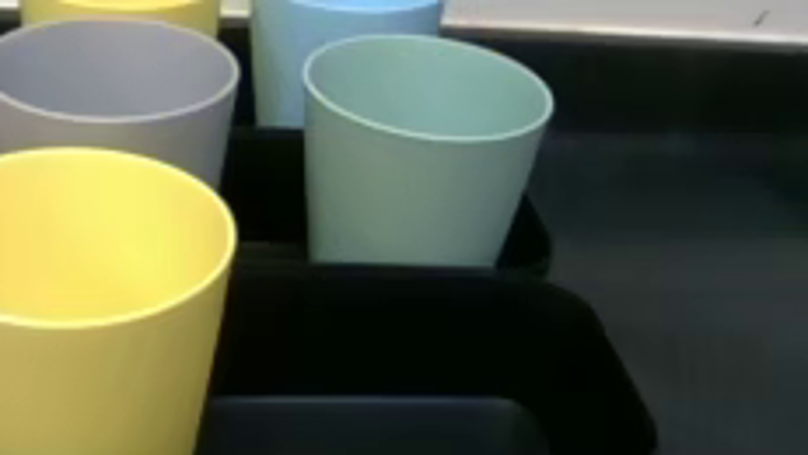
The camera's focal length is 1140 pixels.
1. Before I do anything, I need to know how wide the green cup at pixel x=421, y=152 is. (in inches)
2.6 in
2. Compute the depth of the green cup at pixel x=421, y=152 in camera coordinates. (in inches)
12.3 in
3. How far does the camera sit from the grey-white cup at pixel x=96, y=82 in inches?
13.9 in
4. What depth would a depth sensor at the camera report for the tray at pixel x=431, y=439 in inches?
13.2 in
